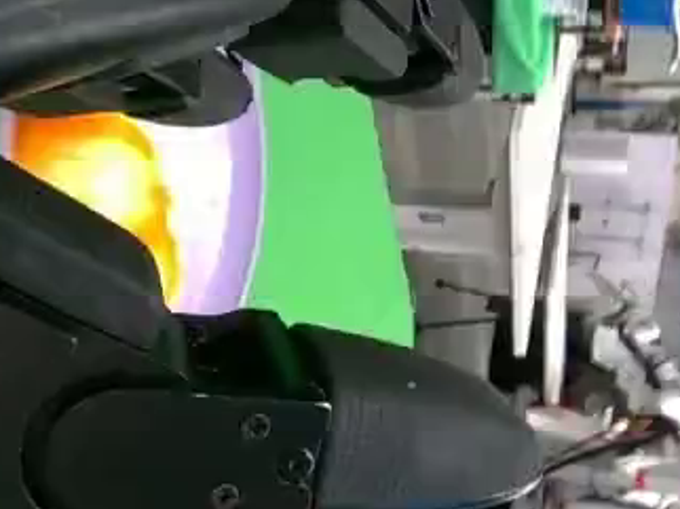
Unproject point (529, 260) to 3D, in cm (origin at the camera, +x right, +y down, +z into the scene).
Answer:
(34.8, 1.1, 155.4)

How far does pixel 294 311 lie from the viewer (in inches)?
21.85

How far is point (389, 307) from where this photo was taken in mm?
791

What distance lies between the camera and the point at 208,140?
1.344 feet

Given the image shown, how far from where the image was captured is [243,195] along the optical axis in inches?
16.80

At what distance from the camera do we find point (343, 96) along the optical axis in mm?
626

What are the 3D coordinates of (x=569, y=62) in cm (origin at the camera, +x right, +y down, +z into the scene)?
(46.2, -39.1, 168.6)

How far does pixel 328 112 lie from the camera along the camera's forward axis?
597 mm

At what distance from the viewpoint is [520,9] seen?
106.6 cm

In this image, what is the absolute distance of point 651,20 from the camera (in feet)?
3.77

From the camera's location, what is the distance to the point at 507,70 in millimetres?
1139

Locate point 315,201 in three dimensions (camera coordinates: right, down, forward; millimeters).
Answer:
(-17, -37, 583)
